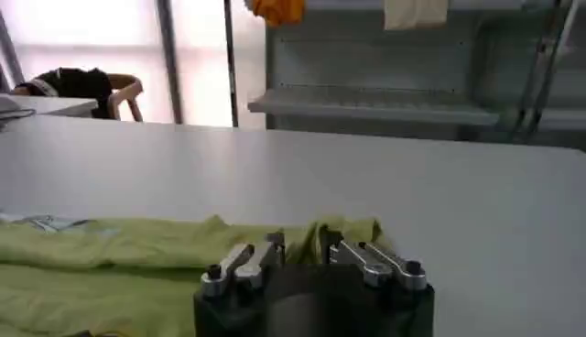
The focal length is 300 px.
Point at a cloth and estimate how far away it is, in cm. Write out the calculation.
Position in the image: (409, 14)
Opposite edges: (385, 15), (446, 15)
Span in the image = 446 − 385 = 61 px
Actual span ≈ 18.8 cm
Distance from the camera = focal length × actual span / span in the image = 300 × 18.8 / 61 = 92.5 cm
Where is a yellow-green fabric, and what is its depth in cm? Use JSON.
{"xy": [103, 277], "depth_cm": 24.8}
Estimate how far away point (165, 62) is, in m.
1.81
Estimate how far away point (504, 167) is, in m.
0.47
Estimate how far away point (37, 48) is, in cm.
197.5
